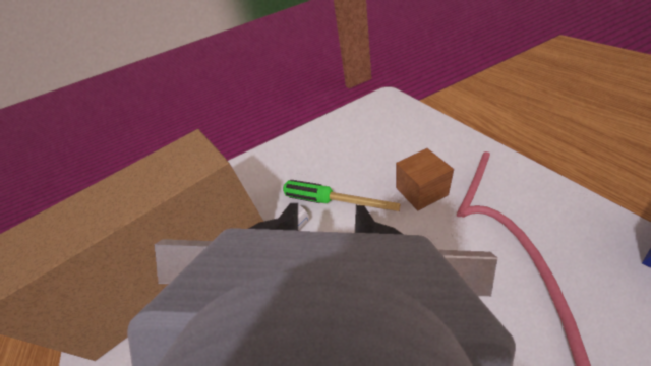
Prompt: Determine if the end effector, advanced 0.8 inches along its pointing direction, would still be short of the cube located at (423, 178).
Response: yep

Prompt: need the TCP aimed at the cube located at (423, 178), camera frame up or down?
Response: up

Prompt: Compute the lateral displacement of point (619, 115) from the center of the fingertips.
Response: 10.5 inches to the right

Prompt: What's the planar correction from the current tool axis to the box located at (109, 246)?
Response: 4.8 inches to the left, then 0.5 inches down

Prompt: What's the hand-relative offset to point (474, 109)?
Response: 6.2 inches to the right, then 2.8 inches up, then 6.1 inches forward

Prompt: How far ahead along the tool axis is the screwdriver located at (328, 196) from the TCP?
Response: ~2.8 inches

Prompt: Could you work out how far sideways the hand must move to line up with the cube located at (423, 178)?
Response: 2.8 inches to the right

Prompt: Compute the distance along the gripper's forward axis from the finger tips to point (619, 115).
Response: ~4.3 inches

